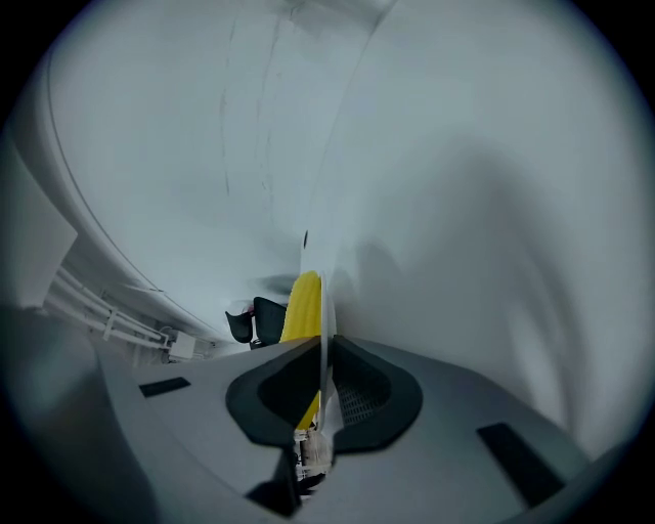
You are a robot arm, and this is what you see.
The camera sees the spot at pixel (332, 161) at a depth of 12.5 inches.
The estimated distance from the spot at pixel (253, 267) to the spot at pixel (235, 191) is 20.4 inches.
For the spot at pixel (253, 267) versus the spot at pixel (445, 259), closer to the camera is the spot at pixel (445, 259).
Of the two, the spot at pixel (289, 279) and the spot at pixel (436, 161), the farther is the spot at pixel (289, 279).
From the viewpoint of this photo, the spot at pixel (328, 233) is 11.0 inches away.
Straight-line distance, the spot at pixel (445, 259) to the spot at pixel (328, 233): 9.0 inches.
